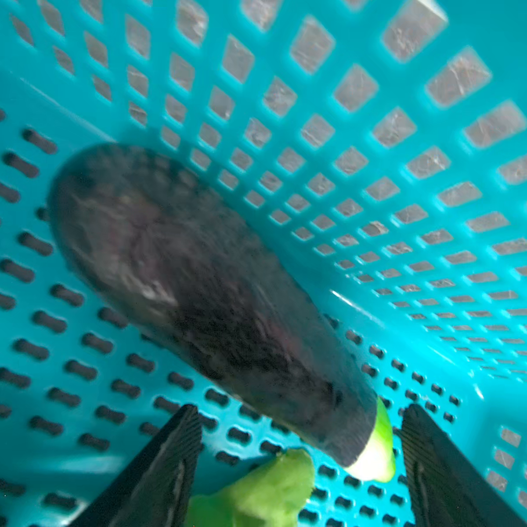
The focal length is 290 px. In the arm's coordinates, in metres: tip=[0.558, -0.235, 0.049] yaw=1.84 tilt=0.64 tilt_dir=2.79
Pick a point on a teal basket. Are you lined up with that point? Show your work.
Teal basket: pixel (464, 156)
Spot straight below the gripper: (296, 424)
Gap right in the picture ≈ 0.023 m
Gap up in the picture ≈ 0.069 m
Picture right, in the arm's axes = (cos(yaw), sin(yaw)) = (cos(1.84), sin(1.84)) = (-0.266, 0.964)
Picture up, in the arm's axes = (-sin(yaw), cos(yaw)) = (-0.964, -0.266)
Move = gap right · picture right + gap up · picture up = 0.023 · (-0.266, 0.964) + 0.069 · (-0.964, -0.266) = (-0.073, 0.004) m
Goal = tip + move = (0.558, -0.235) + (-0.073, 0.004) = (0.485, -0.231) m
Length of the move = √((-0.073)² + 0.004²) = 0.073 m
Lined up (within 0.02 m)? 0.073 ≥ 0.02, so no
